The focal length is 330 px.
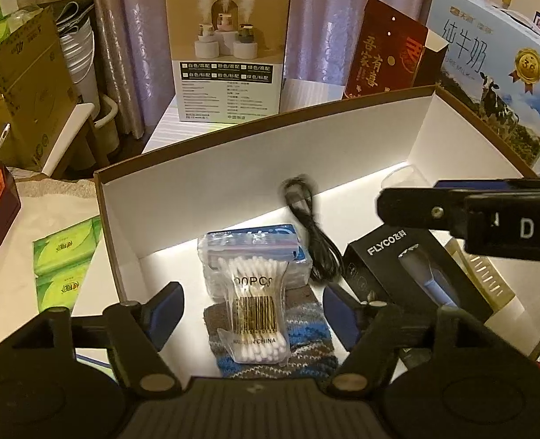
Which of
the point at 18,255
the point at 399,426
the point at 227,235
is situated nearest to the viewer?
the point at 399,426

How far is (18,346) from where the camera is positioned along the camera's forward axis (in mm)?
65

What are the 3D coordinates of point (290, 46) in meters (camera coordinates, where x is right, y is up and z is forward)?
(0.092, 0.702, 1.211)

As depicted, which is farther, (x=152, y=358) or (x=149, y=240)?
(x=149, y=240)

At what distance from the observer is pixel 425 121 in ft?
1.114

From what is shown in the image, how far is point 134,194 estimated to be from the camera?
230mm

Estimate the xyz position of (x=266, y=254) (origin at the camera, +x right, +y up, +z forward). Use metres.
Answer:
(-0.003, -0.025, 0.237)

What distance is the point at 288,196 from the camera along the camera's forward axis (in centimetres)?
32.1

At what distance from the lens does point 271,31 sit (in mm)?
313

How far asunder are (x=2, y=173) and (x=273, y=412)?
2.993 feet

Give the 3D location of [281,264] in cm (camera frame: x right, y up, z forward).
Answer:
(0.8, -3.3, 24.2)

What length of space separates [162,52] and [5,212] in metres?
0.943

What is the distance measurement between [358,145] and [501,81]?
0.262 metres

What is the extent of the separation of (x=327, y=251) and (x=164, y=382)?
0.804ft

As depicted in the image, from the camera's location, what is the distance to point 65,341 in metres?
0.071

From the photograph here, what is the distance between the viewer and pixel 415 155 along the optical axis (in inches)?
14.81

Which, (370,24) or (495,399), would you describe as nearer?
(495,399)

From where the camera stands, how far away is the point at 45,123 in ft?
2.661

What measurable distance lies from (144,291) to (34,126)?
2.716 feet

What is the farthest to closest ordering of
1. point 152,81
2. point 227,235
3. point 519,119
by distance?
1. point 152,81
2. point 519,119
3. point 227,235

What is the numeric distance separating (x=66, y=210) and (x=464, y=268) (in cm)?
75.3

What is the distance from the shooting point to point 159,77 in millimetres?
1297

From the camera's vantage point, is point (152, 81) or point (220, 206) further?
point (152, 81)
